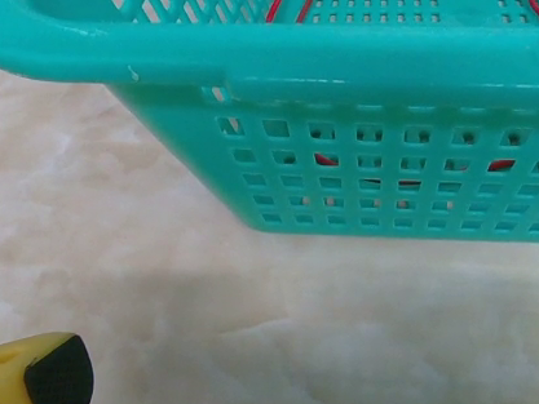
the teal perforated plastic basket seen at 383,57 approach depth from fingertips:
0.9 cm
